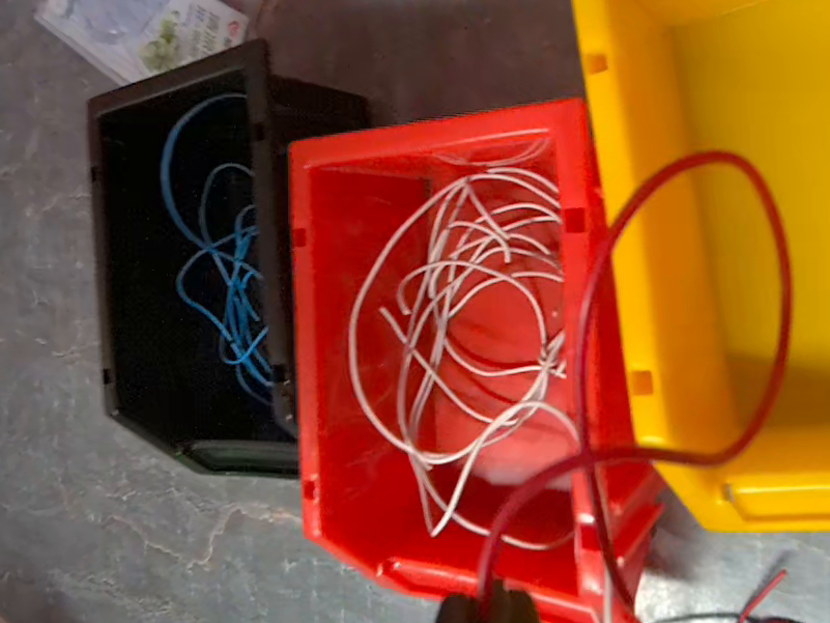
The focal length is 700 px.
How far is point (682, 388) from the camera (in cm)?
21.2
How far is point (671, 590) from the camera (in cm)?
27.6
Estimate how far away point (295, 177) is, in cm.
26.5
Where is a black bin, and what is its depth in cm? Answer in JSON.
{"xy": [211, 419], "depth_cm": 36.8}
